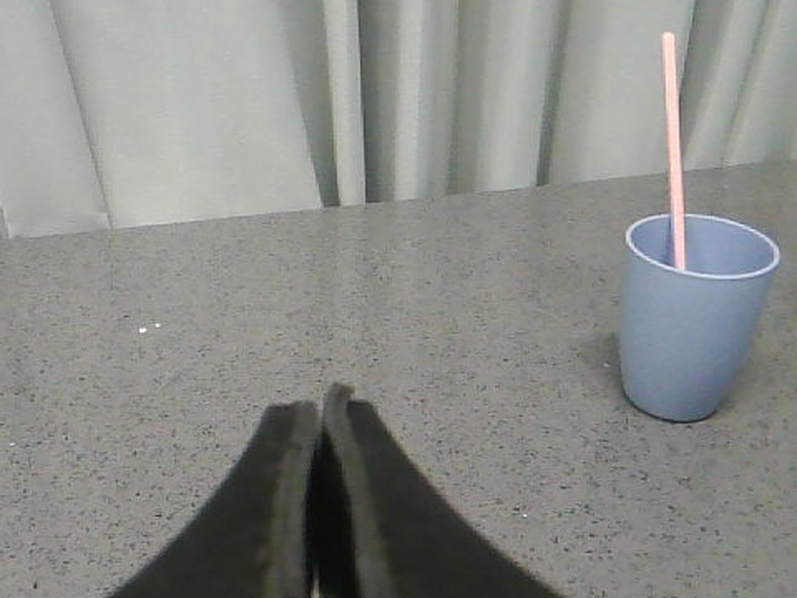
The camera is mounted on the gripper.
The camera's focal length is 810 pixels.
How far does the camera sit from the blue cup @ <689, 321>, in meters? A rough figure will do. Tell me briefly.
Measured from the camera, the blue cup @ <689, 321> is 0.44 m away.
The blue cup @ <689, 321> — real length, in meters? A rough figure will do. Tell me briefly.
Taking its longest dimension, the blue cup @ <689, 321> measures about 0.12 m.
